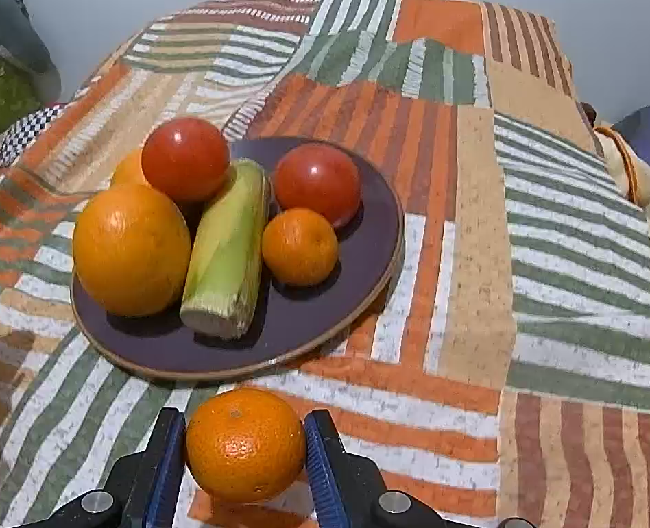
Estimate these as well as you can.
| foreground pick, the patchwork bedspread at pixel (590, 250) vs the dark round plate at pixel (356, 292) | The dark round plate. |
| foreground pick, the spot at pixel (7, 3) vs the big orange at pixel (131, 248) | The big orange at pixel (131, 248). |
| foreground pick, the tomato at pixel (186, 159) vs the spot at pixel (44, 56) | The tomato at pixel (186, 159). |
